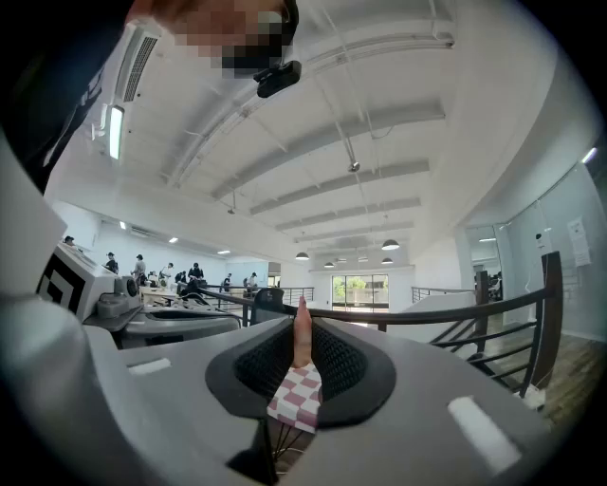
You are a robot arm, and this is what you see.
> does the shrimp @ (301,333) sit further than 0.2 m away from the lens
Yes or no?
No
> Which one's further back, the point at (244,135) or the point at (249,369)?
I'd go with the point at (244,135).
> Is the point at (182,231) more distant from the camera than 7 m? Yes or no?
No
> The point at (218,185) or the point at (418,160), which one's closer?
The point at (418,160), I think.
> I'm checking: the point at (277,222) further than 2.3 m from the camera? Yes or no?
Yes
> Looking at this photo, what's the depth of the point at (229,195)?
It's 3.67 m away.
